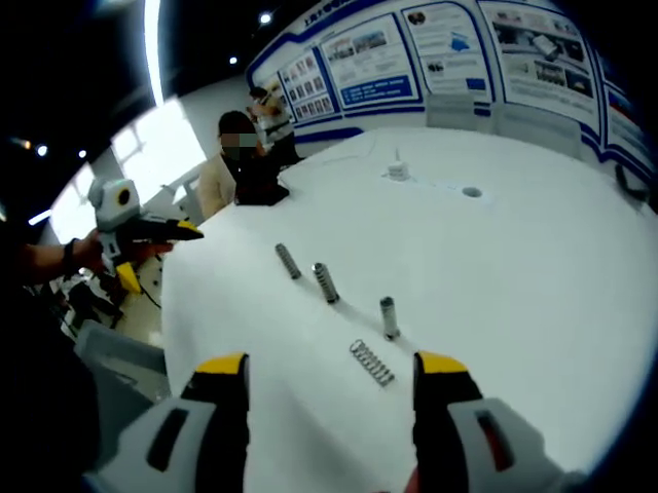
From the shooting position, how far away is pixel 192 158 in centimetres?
323.5

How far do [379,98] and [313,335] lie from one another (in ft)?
8.313

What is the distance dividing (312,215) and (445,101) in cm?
174.2

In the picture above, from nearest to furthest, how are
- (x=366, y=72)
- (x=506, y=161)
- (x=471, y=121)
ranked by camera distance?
(x=506, y=161)
(x=471, y=121)
(x=366, y=72)

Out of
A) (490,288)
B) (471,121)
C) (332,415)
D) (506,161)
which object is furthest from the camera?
(471,121)

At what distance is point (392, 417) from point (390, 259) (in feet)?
0.630

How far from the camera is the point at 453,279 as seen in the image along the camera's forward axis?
0.719 ft

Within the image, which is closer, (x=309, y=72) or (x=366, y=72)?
(x=366, y=72)

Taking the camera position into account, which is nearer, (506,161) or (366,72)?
(506,161)

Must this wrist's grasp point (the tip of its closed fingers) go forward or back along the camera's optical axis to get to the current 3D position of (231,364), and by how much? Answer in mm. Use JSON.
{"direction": "back", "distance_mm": 39}

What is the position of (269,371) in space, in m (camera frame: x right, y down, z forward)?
(-0.068, 0.126, 0.201)

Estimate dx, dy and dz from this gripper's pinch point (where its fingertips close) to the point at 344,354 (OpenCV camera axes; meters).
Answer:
(0.008, 0.037, 0.071)

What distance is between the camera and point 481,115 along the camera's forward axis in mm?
1235

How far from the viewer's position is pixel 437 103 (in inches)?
51.78

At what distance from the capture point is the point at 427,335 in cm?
18.4

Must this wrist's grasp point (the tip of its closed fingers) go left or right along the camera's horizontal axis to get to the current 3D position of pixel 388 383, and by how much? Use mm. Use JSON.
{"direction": "right", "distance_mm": 45}

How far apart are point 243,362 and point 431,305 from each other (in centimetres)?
18.8

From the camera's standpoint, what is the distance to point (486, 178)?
1.179 feet

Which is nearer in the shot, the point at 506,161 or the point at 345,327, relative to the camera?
the point at 345,327

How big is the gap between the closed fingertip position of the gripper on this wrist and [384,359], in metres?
0.079

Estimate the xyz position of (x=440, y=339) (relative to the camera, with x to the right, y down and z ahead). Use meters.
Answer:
(0.102, 0.081, 0.175)

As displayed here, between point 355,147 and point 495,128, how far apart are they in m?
0.611

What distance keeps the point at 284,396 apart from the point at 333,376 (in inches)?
2.16

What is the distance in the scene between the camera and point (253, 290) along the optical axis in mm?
310

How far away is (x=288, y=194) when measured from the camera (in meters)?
0.564

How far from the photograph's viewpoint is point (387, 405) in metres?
0.146

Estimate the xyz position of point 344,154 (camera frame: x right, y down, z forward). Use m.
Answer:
(0.044, -0.361, 0.720)
